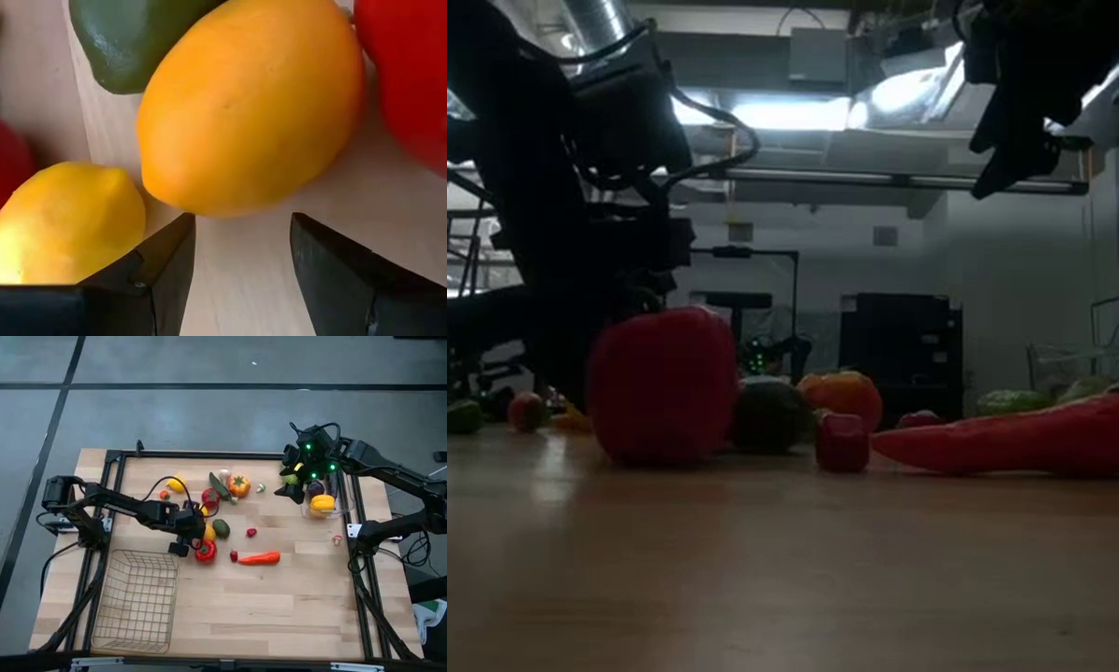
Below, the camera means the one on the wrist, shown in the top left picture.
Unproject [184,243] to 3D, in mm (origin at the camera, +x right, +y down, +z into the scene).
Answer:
(-10, 20, 81)

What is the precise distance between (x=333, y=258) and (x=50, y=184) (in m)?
0.095

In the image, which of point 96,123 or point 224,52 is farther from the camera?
point 96,123

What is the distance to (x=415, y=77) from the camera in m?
0.066

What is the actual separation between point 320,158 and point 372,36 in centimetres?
3.2

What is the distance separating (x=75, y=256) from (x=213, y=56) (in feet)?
0.255

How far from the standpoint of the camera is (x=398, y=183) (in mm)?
111

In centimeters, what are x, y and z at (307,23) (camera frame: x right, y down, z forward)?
(2.0, -3.5, 7.4)

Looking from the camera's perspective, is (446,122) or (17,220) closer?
(446,122)

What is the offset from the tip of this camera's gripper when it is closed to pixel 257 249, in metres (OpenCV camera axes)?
(0.006, 0.014, 0.016)

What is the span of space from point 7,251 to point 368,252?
0.110 m

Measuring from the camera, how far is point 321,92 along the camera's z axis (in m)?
0.074

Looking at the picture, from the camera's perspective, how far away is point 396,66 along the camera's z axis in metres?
0.070

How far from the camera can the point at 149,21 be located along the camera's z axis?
9.3cm

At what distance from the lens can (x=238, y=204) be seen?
85 millimetres

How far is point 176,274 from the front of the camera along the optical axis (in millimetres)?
74

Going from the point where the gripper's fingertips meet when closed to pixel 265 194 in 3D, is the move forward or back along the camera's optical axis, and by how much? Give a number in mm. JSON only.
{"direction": "back", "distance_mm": 25}

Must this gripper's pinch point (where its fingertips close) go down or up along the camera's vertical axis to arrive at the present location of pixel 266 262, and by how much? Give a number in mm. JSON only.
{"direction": "down", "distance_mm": 19}

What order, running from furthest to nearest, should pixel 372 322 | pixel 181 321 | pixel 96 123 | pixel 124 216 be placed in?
pixel 96 123, pixel 124 216, pixel 181 321, pixel 372 322

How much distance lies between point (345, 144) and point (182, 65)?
0.168ft

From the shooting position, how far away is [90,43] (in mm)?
102

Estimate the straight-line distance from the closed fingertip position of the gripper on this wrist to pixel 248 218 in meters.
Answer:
0.017

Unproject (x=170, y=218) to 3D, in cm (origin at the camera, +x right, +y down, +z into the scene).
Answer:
(-2.4, 2.2, 13.5)

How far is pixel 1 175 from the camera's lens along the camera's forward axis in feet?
0.400

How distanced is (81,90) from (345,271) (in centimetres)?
14.8

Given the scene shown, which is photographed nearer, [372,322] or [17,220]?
[372,322]

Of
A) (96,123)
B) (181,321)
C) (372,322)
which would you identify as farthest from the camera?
(96,123)
